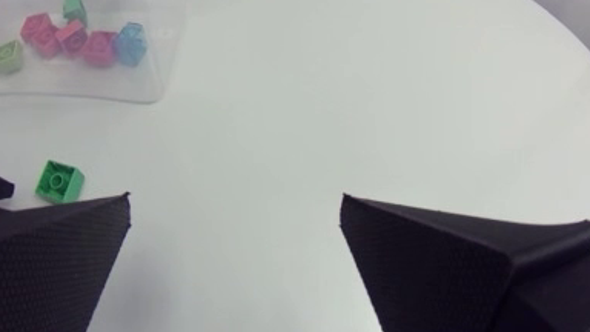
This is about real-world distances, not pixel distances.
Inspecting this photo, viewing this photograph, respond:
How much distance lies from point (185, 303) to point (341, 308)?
0.12m

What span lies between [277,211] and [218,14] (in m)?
0.23

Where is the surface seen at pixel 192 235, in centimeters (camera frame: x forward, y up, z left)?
(25.8, -5.5, 7.7)

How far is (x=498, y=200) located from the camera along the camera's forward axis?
30.3cm

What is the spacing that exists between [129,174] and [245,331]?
0.16 m

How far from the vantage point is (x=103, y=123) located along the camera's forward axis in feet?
0.94

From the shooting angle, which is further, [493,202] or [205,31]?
[205,31]

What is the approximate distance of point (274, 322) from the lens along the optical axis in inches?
9.40

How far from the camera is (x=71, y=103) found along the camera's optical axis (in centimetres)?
29.1

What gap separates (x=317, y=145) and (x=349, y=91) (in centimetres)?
7.0

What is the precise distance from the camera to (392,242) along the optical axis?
3.23 inches

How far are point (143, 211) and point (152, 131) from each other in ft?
0.25

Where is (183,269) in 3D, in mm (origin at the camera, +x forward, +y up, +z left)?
(246, -80, 80)

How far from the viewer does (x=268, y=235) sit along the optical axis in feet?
0.87

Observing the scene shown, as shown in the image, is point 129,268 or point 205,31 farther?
point 205,31

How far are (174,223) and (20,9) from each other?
0.20 metres

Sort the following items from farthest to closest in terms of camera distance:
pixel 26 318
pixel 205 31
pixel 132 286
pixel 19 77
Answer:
pixel 205 31 → pixel 19 77 → pixel 132 286 → pixel 26 318

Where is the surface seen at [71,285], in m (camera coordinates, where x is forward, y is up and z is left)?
(0.065, -0.029, 0.049)

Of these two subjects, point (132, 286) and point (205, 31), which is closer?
point (132, 286)

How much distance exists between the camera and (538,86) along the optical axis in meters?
0.38

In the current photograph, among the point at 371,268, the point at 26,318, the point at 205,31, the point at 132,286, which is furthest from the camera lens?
the point at 205,31

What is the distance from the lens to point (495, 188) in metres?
0.31

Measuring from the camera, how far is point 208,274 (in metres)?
0.25
